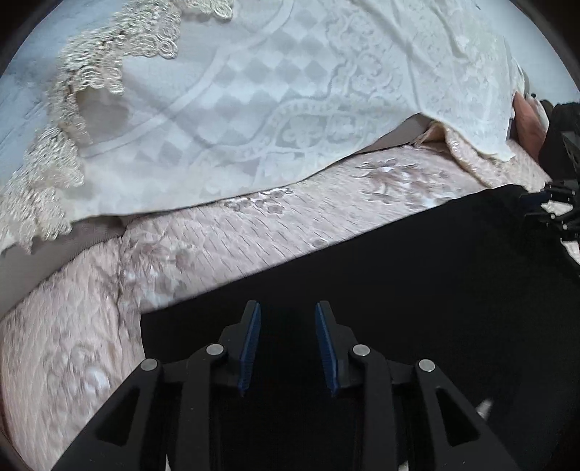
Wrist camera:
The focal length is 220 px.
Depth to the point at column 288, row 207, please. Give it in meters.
Maybe 0.233 m.

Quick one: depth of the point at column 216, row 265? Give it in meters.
Approximately 0.193 m.

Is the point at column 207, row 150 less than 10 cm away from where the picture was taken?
nope

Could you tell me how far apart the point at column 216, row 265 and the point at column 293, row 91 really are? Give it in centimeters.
Somewhere around 20.0 cm.

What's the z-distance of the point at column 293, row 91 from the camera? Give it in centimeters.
About 20.0 cm.

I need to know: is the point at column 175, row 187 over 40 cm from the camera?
nope

